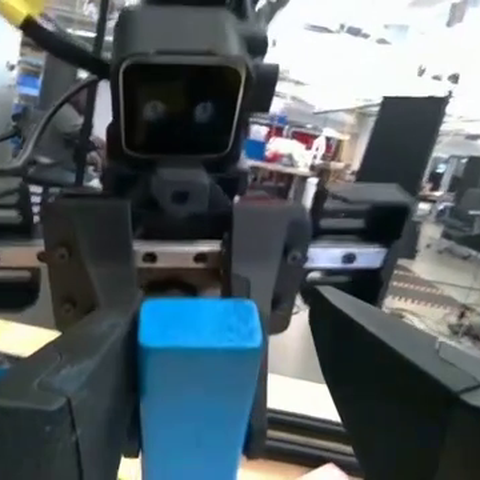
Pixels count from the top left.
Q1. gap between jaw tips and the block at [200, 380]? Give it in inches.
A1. Around 1.0 inches, I'd say.

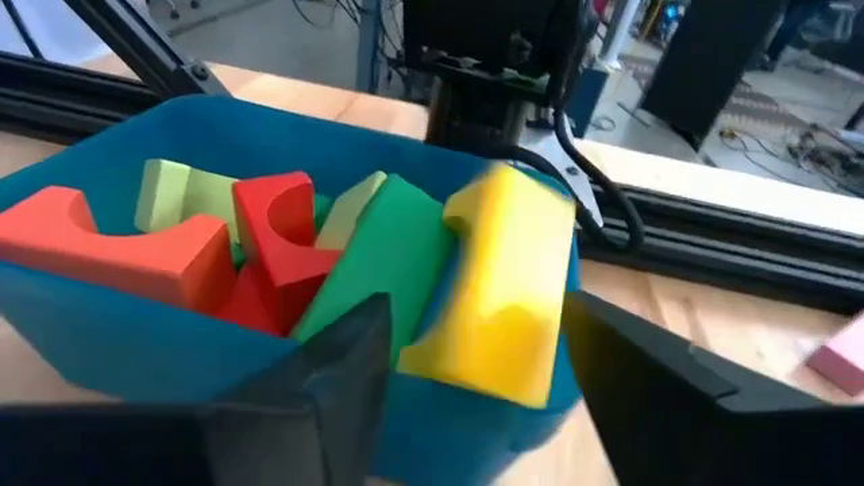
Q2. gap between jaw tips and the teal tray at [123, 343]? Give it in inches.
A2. Around 3.9 inches, I'd say.

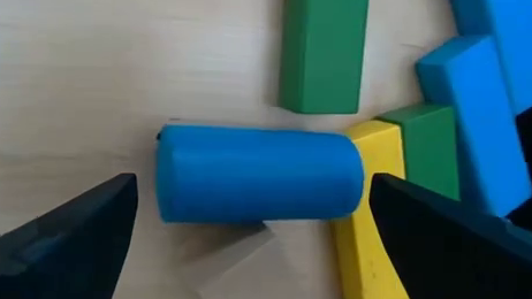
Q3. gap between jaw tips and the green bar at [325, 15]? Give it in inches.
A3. Around 2.4 inches, I'd say.

